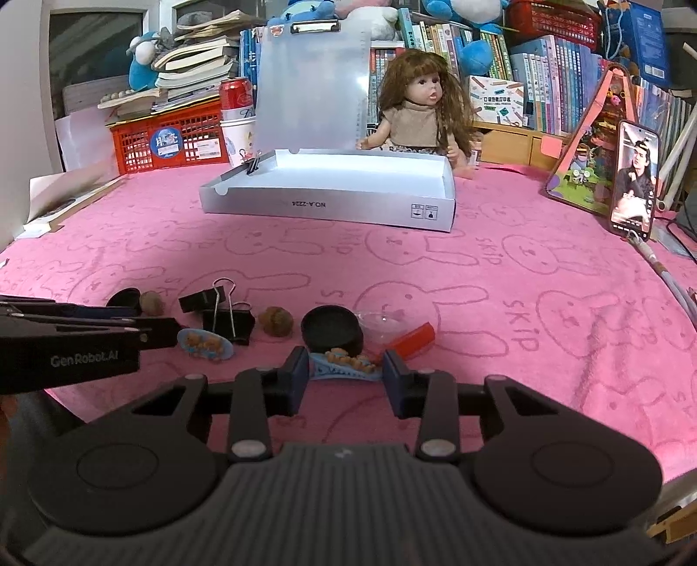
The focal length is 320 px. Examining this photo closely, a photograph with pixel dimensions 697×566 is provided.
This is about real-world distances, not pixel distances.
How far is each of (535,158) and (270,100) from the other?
1.805ft

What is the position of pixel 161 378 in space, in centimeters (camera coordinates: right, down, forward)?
(-11.1, 6.1, 16.8)

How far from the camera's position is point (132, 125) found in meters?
0.626

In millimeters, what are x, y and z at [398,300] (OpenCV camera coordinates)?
(38, 16, 230)

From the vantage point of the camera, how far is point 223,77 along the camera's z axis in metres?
0.547

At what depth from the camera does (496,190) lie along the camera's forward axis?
455 mm

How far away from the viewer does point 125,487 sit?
3.7 cm

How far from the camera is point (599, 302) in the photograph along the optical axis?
21.5 cm

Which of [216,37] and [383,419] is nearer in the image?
[383,419]

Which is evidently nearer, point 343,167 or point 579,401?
point 579,401

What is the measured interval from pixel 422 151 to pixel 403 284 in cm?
38.5

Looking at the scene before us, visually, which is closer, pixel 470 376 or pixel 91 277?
pixel 470 376

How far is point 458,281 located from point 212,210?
297 mm

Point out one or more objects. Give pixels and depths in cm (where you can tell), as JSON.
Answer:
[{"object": "small black binder clip", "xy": [253, 166], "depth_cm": 47.2}, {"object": "translucent clipboard", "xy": [312, 87], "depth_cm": 54.7}, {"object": "brown-haired doll", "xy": [418, 113], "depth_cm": 50.6}, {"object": "round black lid", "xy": [333, 333], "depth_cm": 18.3}, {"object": "small clear plastic cup", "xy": [379, 325]}, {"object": "shallow white cardboard box", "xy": [331, 205], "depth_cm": 33.3}]

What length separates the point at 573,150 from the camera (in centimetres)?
37.5

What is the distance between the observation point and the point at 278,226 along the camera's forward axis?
336 mm

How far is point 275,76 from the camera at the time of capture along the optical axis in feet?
1.804

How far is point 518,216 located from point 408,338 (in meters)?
0.286
